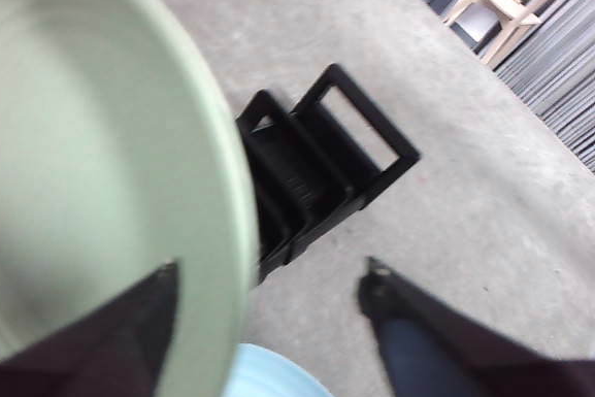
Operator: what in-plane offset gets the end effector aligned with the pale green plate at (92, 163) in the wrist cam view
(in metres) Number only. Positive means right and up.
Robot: [-0.073, 0.011]
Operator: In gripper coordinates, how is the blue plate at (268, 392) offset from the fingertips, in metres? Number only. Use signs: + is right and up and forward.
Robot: [-0.003, -0.156, 0.113]
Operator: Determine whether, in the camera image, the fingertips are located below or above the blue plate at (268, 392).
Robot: above
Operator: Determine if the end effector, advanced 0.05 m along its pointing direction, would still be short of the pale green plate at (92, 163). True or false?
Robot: true
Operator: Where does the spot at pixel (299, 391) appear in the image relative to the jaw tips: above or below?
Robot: below
